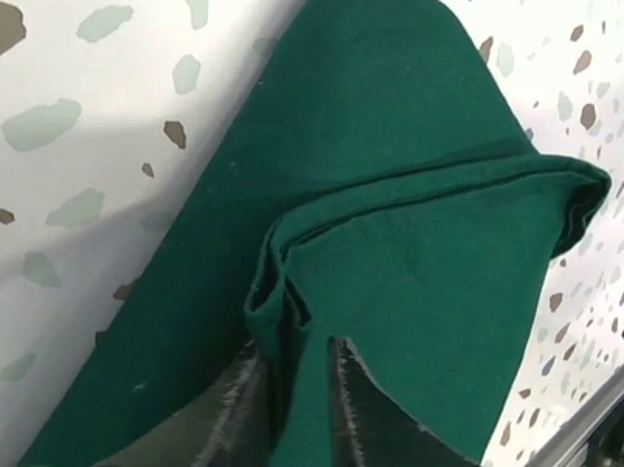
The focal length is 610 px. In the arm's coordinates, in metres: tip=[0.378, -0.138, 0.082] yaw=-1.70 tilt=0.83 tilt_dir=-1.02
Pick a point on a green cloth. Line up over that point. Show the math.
Green cloth: pixel (376, 202)
Spot straight below the gripper: (192, 273)
Offset right in the image ≈ 0.066 m
Offset up in the image ≈ 0.014 m
Image right, in the arm's axes = (cos(yaw), sin(yaw)) = (cos(-1.70), sin(-1.70)) = (-0.129, -0.992)
Image up, in the arm's axes = (-sin(yaw), cos(yaw)) = (0.992, -0.129)
Move = offset right × image right + offset up × image up = 0.066 × (-0.129, -0.992) + 0.014 × (0.992, -0.129) = (0.005, -0.067) m
Target = tip + move = (0.378, -0.138) + (0.005, -0.067) = (0.383, -0.205) m
Length of the move = √(0.005² + (-0.067)²) = 0.067 m
Already lined up (within 0.02 m)? 0.067 ≥ 0.02, so no
